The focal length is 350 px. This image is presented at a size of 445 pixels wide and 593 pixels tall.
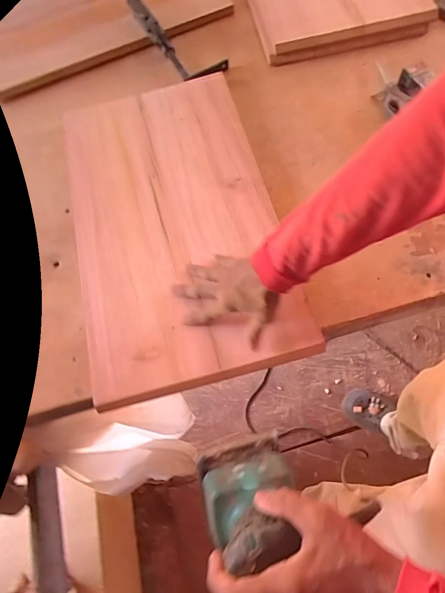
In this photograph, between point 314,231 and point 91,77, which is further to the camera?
point 91,77

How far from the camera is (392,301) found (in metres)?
0.549

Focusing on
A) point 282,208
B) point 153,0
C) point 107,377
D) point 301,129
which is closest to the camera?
point 107,377

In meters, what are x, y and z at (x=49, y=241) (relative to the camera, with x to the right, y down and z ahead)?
(-0.321, -0.102, 0.655)

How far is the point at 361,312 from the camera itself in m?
0.546

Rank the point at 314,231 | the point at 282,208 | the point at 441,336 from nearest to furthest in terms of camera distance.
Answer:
the point at 314,231, the point at 282,208, the point at 441,336

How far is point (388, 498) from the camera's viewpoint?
1.935ft

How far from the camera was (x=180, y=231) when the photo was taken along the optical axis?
617mm

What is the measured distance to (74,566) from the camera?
80.5 cm

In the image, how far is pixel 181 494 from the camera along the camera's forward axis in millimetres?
1216

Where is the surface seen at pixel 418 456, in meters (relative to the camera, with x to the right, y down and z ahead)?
(0.572, 0.467, 1.030)

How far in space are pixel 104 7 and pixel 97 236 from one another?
65.7 centimetres

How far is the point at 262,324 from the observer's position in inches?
18.72

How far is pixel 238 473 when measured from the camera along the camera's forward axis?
387 millimetres

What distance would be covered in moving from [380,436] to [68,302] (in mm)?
1085

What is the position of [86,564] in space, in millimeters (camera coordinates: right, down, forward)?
(-318, 625, 821)

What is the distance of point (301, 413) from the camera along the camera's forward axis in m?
1.226

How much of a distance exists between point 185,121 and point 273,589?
0.742 m

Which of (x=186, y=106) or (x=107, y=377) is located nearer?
(x=107, y=377)

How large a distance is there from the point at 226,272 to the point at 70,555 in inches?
30.49

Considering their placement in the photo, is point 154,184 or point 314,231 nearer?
point 314,231

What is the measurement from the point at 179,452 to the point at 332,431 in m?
0.623

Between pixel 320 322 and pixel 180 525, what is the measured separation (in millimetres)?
1021
